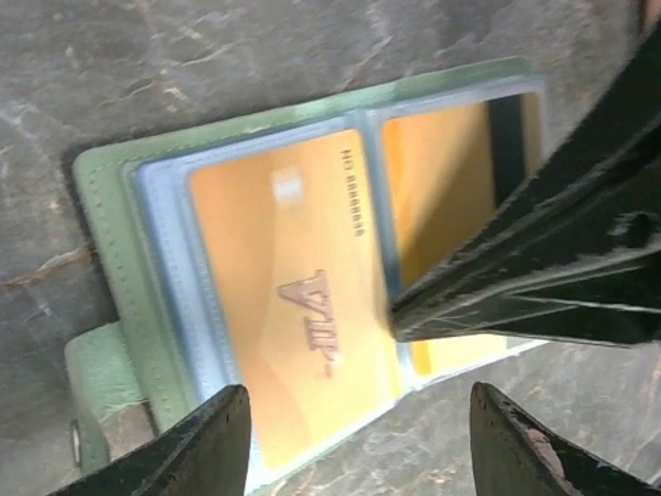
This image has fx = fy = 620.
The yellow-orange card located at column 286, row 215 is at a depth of 164 mm.
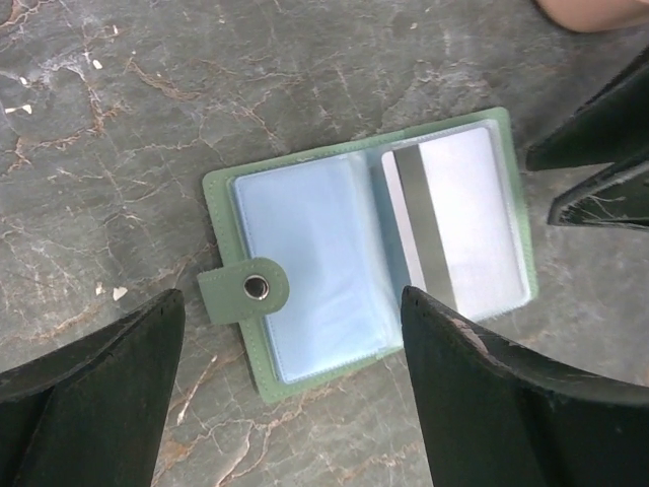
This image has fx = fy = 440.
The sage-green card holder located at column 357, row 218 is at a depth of 197 mm.
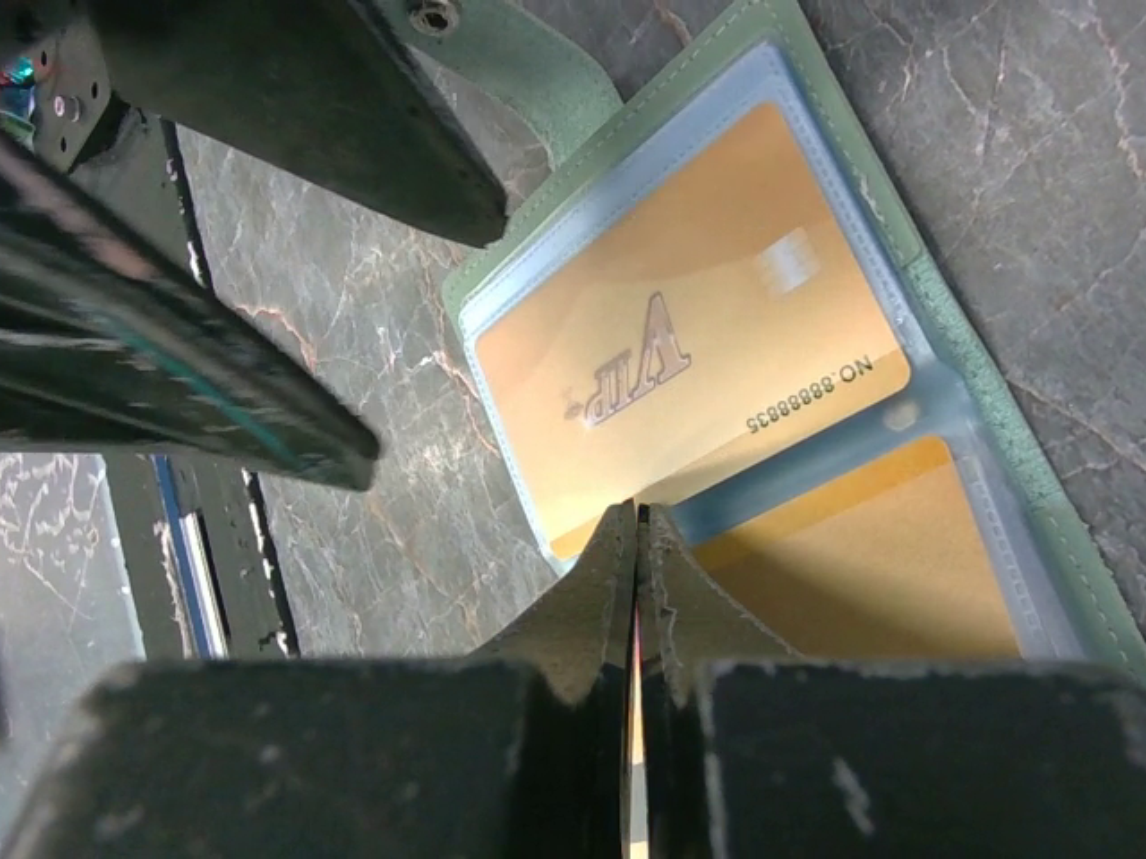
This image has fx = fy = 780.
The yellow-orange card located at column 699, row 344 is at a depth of 141 mm.
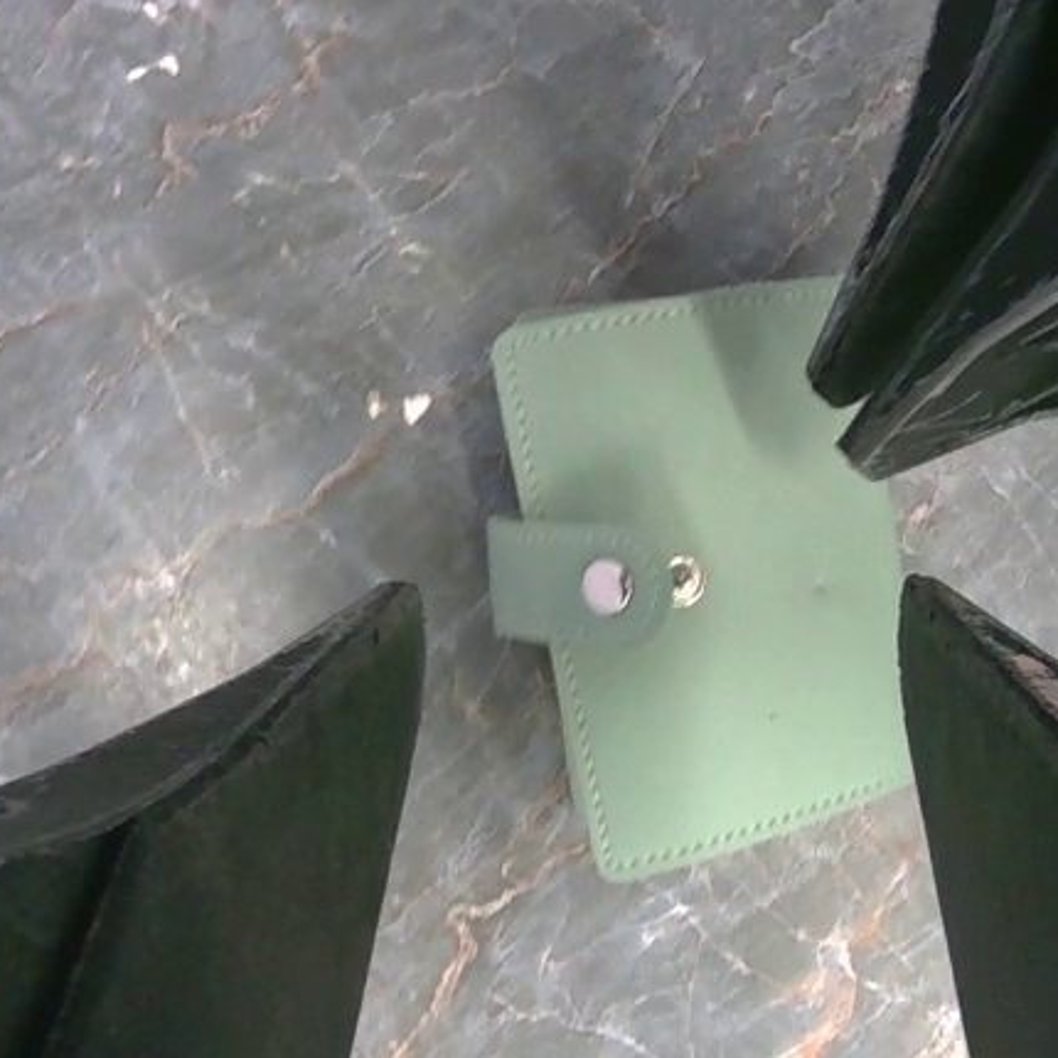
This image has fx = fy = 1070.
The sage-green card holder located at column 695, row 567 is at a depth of 197 mm.
